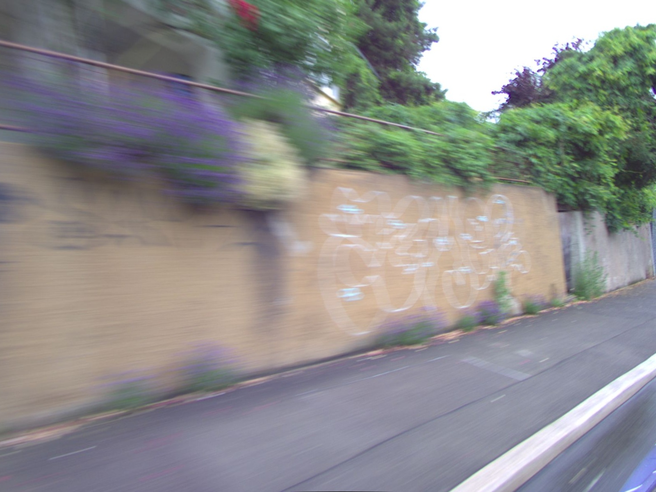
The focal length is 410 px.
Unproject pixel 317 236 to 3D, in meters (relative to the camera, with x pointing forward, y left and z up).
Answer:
(4.60, 0.11, 0.11)

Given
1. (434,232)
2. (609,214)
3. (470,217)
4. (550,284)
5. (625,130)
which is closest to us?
(434,232)

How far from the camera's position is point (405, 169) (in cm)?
574

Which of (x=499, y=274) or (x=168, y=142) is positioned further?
(x=499, y=274)

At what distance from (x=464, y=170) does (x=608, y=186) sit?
5.20m

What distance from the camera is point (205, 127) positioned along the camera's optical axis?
3.49m

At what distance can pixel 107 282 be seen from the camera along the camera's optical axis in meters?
3.27

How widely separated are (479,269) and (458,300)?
79 cm

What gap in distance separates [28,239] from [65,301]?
19.3 inches

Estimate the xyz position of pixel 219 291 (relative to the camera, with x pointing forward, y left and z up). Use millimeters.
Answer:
(3825, 997, -403)

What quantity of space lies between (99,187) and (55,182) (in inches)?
11.1

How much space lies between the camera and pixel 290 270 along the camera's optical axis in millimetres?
4337

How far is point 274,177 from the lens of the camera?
395 cm

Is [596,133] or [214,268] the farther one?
[596,133]

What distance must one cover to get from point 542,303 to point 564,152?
348cm

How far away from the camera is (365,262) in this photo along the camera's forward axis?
16.5 feet

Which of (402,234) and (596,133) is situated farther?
(596,133)

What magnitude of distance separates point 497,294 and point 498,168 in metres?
3.01

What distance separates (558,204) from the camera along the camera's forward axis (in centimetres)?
894

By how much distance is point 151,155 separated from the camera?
343cm

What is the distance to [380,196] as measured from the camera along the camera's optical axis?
528 centimetres

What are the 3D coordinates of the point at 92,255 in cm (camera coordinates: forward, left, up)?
(324, 183, -7)

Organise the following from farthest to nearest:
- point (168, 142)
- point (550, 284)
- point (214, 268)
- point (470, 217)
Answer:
1. point (550, 284)
2. point (470, 217)
3. point (214, 268)
4. point (168, 142)
